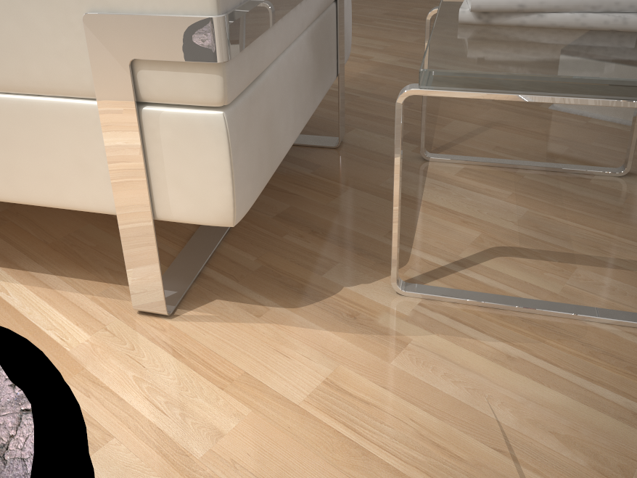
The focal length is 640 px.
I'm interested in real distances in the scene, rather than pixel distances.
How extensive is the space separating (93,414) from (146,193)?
31 centimetres

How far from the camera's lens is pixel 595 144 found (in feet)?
5.21

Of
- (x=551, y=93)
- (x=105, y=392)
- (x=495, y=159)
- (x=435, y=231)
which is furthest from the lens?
(x=495, y=159)

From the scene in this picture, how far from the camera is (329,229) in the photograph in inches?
50.5

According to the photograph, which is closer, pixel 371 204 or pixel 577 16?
pixel 577 16

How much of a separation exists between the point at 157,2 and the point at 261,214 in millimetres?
623

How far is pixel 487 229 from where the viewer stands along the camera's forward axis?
1.27 m

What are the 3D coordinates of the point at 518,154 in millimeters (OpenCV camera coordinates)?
(488, -207, 1552)

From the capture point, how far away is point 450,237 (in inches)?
49.2

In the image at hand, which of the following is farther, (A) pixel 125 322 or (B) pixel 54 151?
(A) pixel 125 322

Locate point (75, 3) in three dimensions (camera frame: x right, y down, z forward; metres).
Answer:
(-0.32, -0.31, 0.80)

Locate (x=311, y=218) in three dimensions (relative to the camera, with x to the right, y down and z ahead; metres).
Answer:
(-0.01, -0.04, 1.32)

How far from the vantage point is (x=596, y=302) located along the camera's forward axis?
42.6 inches

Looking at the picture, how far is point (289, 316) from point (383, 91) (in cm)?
108

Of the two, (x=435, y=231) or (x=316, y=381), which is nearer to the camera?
(x=316, y=381)

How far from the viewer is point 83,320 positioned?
3.50 ft

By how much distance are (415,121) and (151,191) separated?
99 cm

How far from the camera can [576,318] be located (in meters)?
1.05

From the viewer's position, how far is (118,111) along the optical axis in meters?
0.87

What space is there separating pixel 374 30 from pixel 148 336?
1912mm

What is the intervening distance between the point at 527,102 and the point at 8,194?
4.67 feet

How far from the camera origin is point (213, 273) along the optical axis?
1.17 m

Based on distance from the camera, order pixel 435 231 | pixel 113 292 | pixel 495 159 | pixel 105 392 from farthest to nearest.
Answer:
pixel 495 159, pixel 435 231, pixel 113 292, pixel 105 392
